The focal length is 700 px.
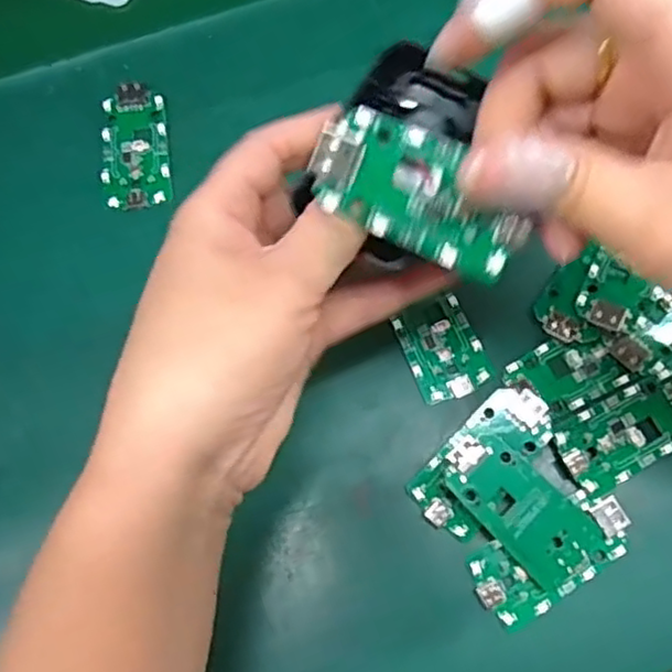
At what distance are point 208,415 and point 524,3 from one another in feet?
0.403

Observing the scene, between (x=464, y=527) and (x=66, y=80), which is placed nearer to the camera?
(x=464, y=527)

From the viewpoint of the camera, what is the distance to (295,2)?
356 millimetres

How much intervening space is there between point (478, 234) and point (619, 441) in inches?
5.14

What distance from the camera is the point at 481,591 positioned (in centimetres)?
27.1

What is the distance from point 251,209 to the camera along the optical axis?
0.218m

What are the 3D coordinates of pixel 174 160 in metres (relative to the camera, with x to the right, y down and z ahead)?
(-0.077, -0.084, 0.333)

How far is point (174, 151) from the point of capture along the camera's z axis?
33.5 cm

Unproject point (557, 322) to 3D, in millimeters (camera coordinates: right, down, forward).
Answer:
(93, -6, 295)

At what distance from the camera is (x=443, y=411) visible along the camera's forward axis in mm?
293

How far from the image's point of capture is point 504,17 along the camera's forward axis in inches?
6.46

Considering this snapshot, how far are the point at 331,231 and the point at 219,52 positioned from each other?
0.196m

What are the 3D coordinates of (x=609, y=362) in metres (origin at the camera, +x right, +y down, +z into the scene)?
(0.115, 0.011, 0.294)

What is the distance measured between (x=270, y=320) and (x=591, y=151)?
3.67 inches

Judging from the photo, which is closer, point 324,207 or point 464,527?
point 324,207

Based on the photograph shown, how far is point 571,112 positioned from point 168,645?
187mm

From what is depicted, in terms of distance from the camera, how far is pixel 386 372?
298 millimetres

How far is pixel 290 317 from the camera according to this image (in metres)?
0.184

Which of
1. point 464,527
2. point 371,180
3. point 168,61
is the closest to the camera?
point 371,180

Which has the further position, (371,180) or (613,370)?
(613,370)

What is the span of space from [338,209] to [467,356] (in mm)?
120

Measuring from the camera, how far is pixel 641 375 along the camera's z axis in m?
0.290

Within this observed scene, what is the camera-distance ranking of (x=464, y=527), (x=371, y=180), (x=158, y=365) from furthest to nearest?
(x=464, y=527)
(x=371, y=180)
(x=158, y=365)
